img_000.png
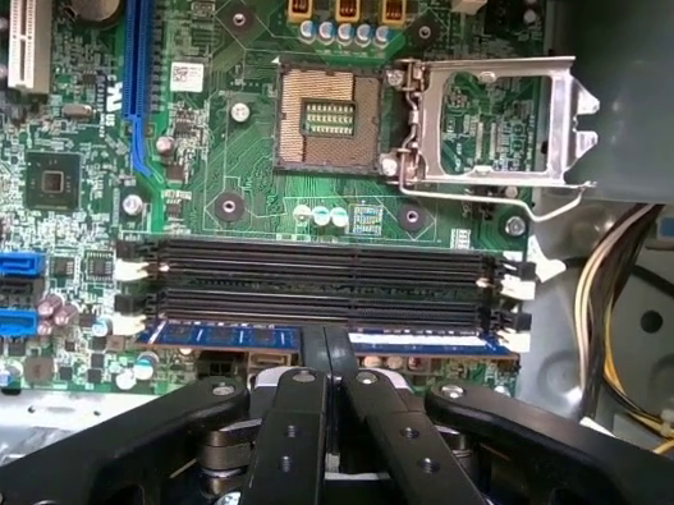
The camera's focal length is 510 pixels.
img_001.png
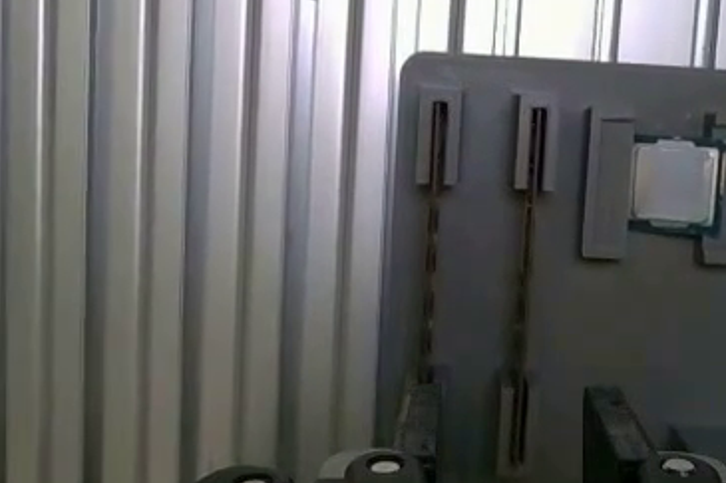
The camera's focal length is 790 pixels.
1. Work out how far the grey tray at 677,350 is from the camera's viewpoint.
~12.4 inches.
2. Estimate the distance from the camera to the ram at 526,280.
~12.0 inches.
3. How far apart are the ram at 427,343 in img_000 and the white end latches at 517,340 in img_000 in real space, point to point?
~1.5 inches.
